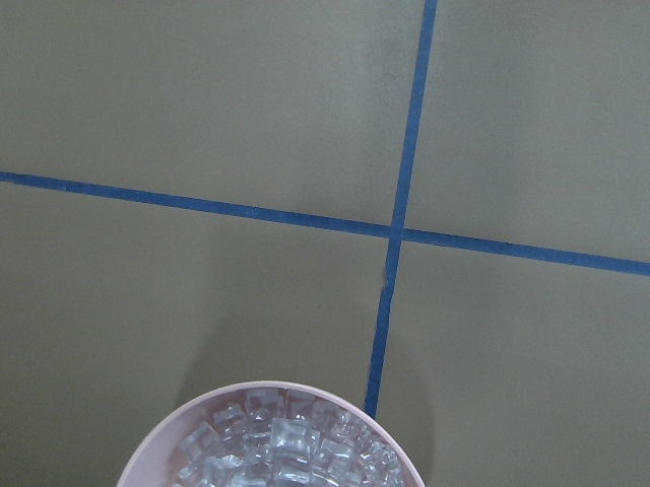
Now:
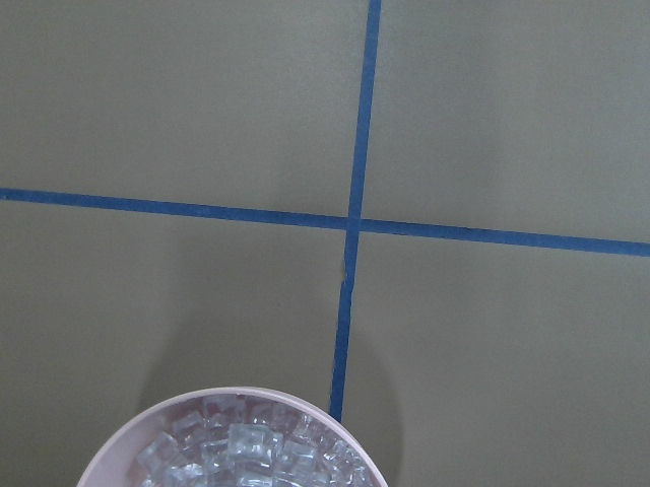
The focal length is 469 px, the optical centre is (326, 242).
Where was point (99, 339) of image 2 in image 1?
[144, 329]
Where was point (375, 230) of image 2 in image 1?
[417, 240]
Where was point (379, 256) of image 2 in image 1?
[419, 265]
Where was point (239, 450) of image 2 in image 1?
[279, 444]
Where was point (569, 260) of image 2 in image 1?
[608, 280]
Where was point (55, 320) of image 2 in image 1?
[104, 308]
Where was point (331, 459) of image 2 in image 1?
[368, 458]
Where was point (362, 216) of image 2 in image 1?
[404, 226]
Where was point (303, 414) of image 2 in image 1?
[340, 413]
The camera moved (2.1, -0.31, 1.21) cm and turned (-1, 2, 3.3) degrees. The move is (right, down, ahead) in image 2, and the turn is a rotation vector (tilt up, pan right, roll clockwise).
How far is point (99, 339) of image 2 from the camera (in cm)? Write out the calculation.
Same point in image 1: (144, 329)
Lens distortion: small
With the camera's turn undone = (144, 329) rotated by (1, -2, -3.3) degrees = (131, 333)
Shift in x = 131 − 99 = 32 px
Pixels from centre = 131 − 326 = -195 px
Depth = (focal length × move right − pixels from centre × move ahead) ÷ shift = (469 × 2.1 − (-195) × 1.21) ÷ 32 = (984.9 − (-235.95)) ÷ 32 = 1220.85 ÷ 32 = 38.2 cm
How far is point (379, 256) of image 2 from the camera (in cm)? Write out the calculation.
Same point in image 1: (419, 265)
Lens distortion: small
With the camera's turn undone = (419, 265) rotated by (1, -2, -3.3) degrees = (403, 252)
Shift in x = 403 − 379 = 24 px
Pixels from centre = 403 − 326 = 77 px
Depth = (focal length × move right − pixels from centre × move ahead) ÷ shift = (469 × 2.1 − 77 × 1.21) ÷ 24 = (984.9 − 93.17) ÷ 24 = 891.73 ÷ 24 = 37.2 cm
